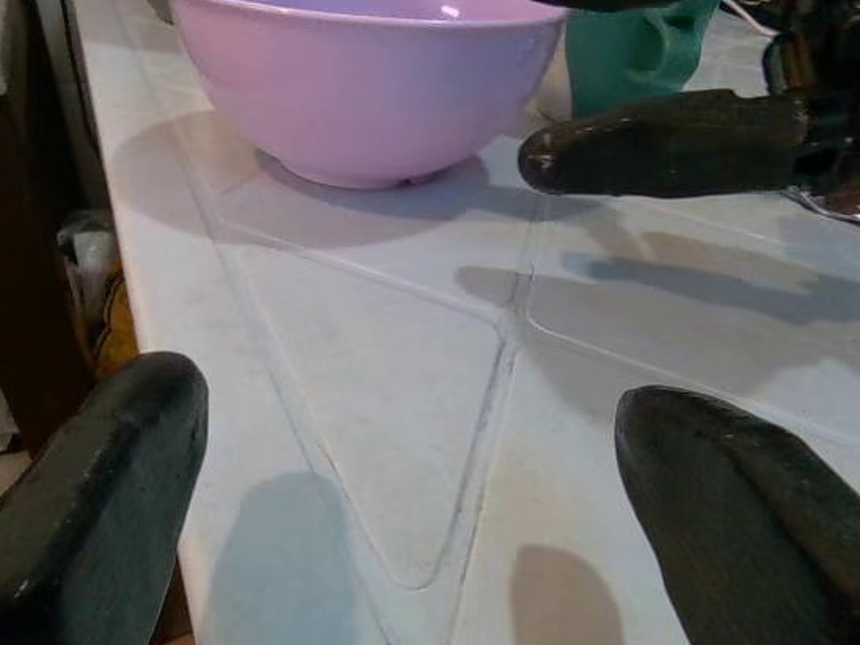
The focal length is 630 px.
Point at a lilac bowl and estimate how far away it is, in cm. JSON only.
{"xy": [368, 83], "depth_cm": 18.9}
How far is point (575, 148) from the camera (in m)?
0.17
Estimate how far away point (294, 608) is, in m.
0.11
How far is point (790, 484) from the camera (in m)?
0.07
